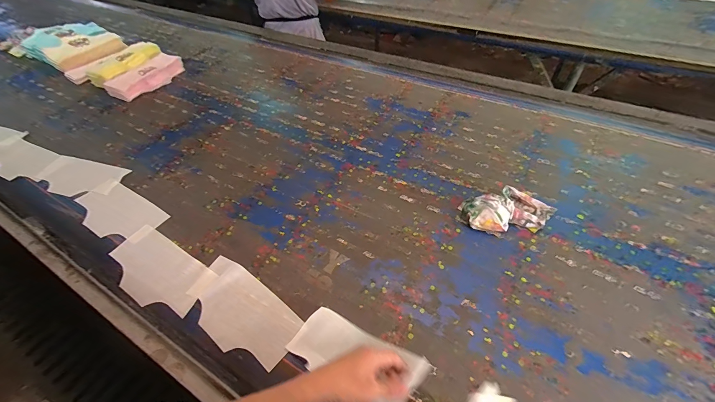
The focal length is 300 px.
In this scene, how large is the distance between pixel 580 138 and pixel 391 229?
0.683m

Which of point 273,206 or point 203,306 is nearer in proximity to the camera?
point 203,306

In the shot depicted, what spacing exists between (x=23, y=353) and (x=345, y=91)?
6.032 feet

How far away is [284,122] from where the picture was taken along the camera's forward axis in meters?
1.058

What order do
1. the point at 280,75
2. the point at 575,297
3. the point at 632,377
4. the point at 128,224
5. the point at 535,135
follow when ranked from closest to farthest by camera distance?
the point at 632,377 → the point at 575,297 → the point at 128,224 → the point at 535,135 → the point at 280,75

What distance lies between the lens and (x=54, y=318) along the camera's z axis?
141.4 centimetres

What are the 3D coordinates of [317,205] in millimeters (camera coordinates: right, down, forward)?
(-104, 13, 803)

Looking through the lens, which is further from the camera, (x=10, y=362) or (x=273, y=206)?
(x=10, y=362)

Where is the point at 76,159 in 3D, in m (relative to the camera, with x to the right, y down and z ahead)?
(-0.850, -0.127, 0.919)

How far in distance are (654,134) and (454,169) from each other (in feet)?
2.118

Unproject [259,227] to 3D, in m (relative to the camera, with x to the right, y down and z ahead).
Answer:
(-0.241, 0.067, 0.750)

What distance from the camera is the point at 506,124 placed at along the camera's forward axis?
1002 millimetres

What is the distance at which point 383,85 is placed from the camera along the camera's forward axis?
3.901ft

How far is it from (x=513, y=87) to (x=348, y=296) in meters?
1.065

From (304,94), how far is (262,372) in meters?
0.949

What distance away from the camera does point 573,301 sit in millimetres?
619

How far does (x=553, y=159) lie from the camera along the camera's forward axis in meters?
0.881

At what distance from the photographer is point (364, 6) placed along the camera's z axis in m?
1.844

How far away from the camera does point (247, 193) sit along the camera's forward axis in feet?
2.773

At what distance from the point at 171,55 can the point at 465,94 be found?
1233 mm

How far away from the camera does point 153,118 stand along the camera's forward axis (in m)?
1.080

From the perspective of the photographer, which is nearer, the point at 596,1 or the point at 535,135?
the point at 535,135

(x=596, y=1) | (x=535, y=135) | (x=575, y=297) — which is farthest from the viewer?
(x=596, y=1)
